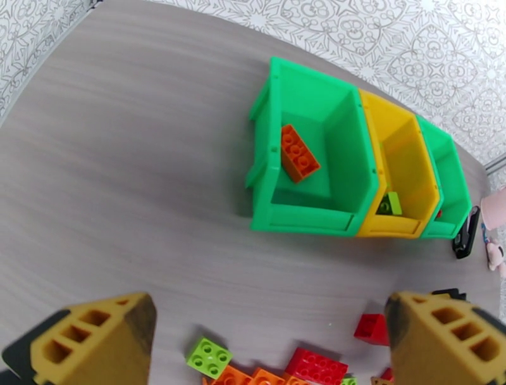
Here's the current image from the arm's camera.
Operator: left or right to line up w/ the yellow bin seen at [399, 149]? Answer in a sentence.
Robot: To grasp the yellow bin seen at [399, 149], the jaws have to slide right.
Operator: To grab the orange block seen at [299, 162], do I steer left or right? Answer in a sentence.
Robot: With the gripper as reference, the orange block seen at [299, 162] sits to the right.
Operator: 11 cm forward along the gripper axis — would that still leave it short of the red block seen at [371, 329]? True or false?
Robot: False.
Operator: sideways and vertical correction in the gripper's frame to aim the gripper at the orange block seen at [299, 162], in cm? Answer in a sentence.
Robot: In the gripper's frame, pointing the fingers straight at the orange block seen at [299, 162] calls for a shift of 3.9 cm to the right and 3.4 cm down.
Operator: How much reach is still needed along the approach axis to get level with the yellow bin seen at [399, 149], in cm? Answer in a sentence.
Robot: Along the tool axis, the yellow bin seen at [399, 149] sits beyond the tool tip by 29.1 cm.
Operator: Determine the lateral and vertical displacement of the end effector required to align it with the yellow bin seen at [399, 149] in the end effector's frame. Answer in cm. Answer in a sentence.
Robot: The in-plane displacement from the gripper axis to the yellow bin seen at [399, 149] amounts to 20.8 cm to the right and 3.7 cm down.
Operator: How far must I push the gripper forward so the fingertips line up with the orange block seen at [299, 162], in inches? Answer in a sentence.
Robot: The forward offset of the orange block seen at [299, 162] from the gripper's fingertips along the approach axis is 8.8 in.
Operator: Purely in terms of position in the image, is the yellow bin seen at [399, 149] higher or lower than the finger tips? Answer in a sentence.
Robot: In the image, the yellow bin seen at [399, 149] appears higher than the finger tips.
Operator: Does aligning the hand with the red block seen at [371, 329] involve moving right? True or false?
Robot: True.
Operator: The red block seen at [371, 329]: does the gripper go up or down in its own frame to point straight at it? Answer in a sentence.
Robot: To aim directly at the red block seen at [371, 329], the end effector must shift, in its own frame, down.
